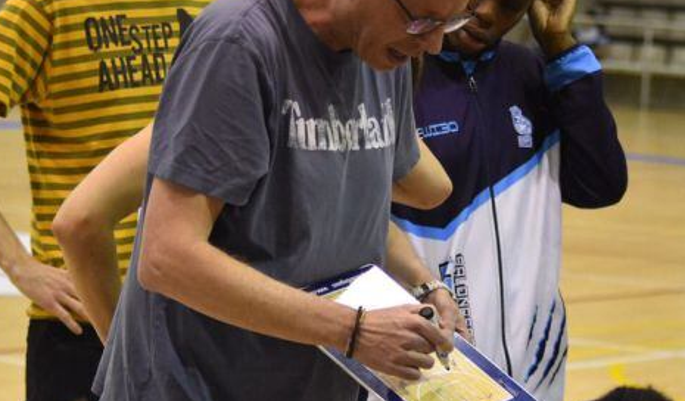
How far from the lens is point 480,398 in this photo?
8.40ft

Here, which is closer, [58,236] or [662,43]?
[58,236]

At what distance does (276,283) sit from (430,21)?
406 mm

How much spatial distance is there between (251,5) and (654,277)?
781cm

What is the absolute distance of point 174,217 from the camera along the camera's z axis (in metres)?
2.36

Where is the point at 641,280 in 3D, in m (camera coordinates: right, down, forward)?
(1.61, 0.43, 9.93)

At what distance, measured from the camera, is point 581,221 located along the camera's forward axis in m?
12.2

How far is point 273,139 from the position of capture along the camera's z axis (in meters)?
2.45

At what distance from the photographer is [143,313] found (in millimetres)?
2540

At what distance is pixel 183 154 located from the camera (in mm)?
2367

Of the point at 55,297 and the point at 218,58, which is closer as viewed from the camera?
the point at 218,58

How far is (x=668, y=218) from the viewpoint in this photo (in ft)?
40.9

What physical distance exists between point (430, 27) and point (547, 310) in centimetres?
104

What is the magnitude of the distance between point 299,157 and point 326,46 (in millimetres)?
161

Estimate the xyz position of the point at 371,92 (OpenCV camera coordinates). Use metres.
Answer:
(0.04, -0.15, 2.62)

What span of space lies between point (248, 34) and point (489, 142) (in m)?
0.95

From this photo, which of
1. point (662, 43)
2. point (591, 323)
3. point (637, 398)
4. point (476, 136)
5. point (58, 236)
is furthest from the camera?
point (662, 43)

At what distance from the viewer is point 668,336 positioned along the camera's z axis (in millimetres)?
8411

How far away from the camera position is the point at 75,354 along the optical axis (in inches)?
141

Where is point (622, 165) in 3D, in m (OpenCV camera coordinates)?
(0.52, -0.06, 3.41)

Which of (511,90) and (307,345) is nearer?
(307,345)

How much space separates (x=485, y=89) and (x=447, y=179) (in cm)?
38

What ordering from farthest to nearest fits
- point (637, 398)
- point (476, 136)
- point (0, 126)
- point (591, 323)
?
point (0, 126), point (591, 323), point (476, 136), point (637, 398)
